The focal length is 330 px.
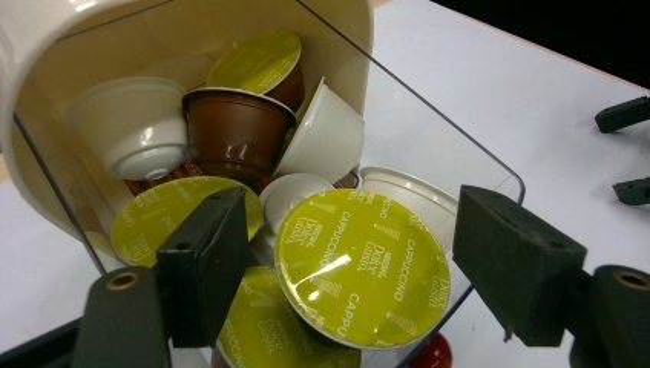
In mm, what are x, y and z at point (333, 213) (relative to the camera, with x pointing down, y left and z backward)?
(10, -3, -106)

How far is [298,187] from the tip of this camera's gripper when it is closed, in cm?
3.5

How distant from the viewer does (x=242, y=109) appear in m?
0.139

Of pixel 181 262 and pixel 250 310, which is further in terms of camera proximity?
pixel 250 310

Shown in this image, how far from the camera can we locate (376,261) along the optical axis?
9.7 cm

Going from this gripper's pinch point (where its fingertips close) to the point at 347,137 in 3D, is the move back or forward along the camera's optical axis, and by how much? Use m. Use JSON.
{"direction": "forward", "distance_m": 0.035}

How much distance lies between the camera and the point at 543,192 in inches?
11.56

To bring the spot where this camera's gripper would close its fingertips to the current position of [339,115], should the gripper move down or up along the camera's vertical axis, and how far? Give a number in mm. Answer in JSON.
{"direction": "up", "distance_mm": 36}

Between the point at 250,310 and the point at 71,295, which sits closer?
the point at 250,310

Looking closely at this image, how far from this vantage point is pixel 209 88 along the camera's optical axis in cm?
13.6

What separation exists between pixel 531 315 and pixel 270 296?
7.2 cm

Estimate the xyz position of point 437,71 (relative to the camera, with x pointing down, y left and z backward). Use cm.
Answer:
(-13.8, -14.0, -40.6)

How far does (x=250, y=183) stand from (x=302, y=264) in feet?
0.217

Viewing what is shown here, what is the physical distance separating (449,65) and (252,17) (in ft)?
1.030

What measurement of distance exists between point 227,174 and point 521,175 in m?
0.278

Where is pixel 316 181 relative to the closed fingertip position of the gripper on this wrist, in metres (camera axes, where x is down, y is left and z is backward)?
(-0.007, 0.014, -0.031)

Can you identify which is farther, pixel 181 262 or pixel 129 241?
pixel 129 241

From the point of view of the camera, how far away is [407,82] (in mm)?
393

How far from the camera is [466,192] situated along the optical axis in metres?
0.089

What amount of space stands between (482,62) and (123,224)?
17.23 inches

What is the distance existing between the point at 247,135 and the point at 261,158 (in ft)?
0.038

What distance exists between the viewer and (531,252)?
66 millimetres

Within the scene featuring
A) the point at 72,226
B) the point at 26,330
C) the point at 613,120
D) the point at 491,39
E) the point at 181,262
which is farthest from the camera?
the point at 491,39

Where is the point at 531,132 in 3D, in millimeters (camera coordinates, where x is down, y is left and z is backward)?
(-52, -214, -339)

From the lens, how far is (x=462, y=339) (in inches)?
8.71

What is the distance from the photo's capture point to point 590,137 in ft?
1.097

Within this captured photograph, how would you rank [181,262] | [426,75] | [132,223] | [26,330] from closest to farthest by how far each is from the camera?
[181,262] → [132,223] → [26,330] → [426,75]
